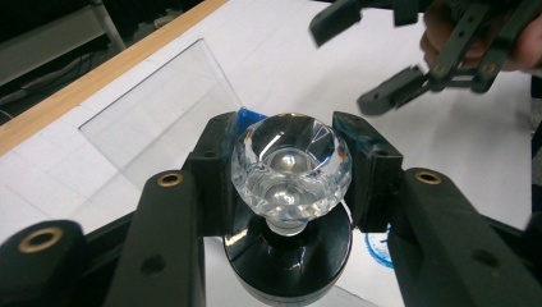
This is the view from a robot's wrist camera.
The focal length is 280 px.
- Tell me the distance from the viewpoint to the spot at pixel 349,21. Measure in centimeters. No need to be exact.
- 21 centimeters or so.
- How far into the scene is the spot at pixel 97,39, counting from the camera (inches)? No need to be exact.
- Roughly 63 inches from the viewpoint.
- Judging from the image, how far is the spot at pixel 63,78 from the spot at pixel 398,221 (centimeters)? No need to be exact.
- That's roughly 198 centimeters.
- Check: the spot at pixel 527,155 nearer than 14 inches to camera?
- yes
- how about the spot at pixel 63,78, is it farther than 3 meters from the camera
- no
